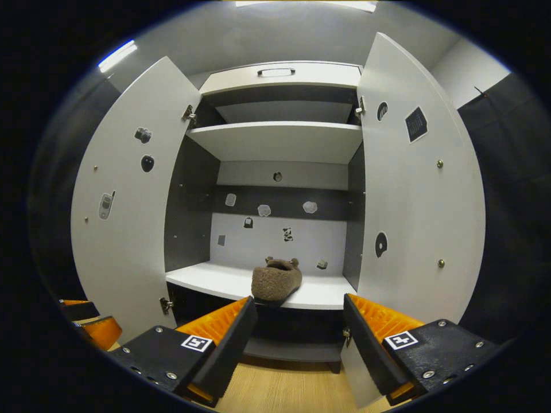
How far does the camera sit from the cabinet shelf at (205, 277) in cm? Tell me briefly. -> Measured from the camera, the cabinet shelf at (205, 277) is 45.3 cm away.
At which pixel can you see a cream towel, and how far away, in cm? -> I don't see any cream towel in this image.
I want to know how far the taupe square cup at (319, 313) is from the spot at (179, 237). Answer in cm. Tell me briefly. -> There isn't a taupe square cup in this view.
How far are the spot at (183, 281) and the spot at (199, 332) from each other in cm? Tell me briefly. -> The distance separating the spot at (183, 281) and the spot at (199, 332) is roughly 38.3 cm.
